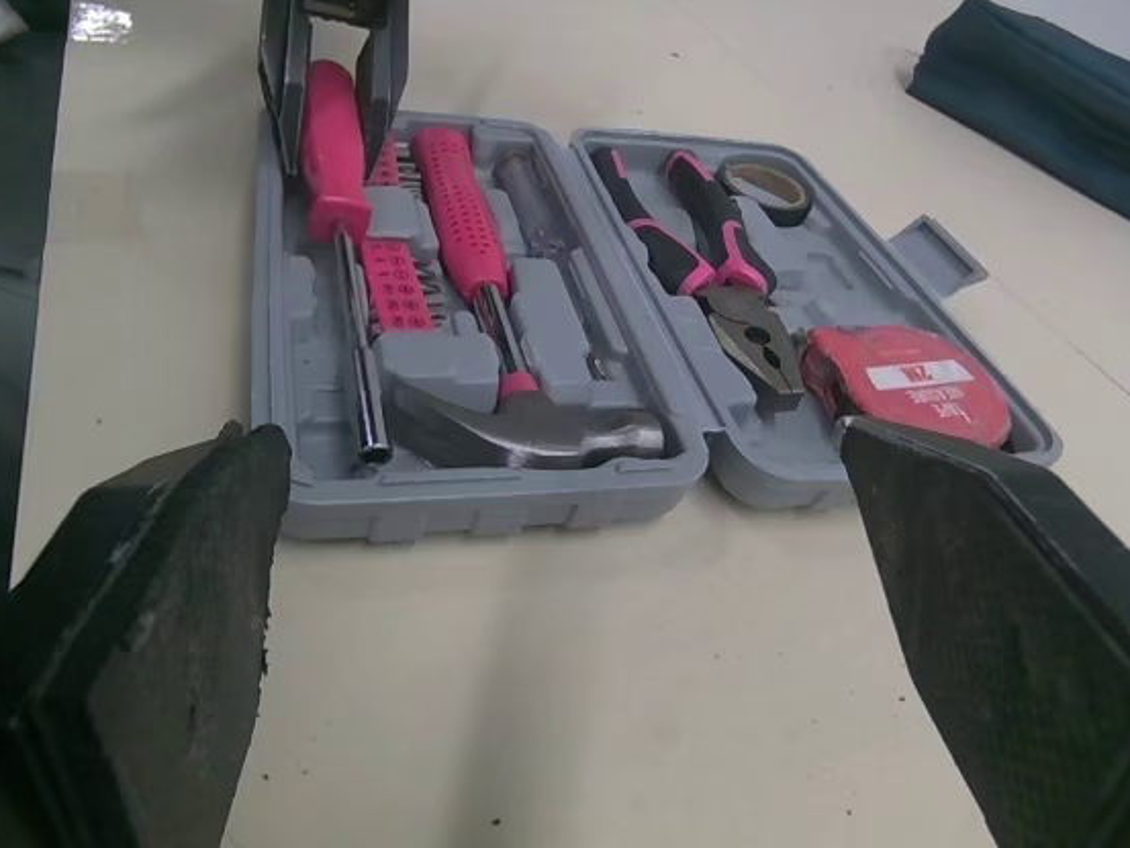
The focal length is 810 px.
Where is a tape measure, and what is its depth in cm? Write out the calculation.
Pixel: (906, 377)
Edges: (802, 359), (1007, 398)
Span in pixels = √((1007 - 802)² + (398 - 359)²) = 209 px
Actual span ≈ 6.7 cm
Distance from the camera = focal length × actual span / span in pixels = 810 × 6.7 / 209 = 26.0 cm
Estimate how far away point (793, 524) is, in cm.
24.0
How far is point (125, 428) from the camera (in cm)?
21.4
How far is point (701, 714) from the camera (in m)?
0.192
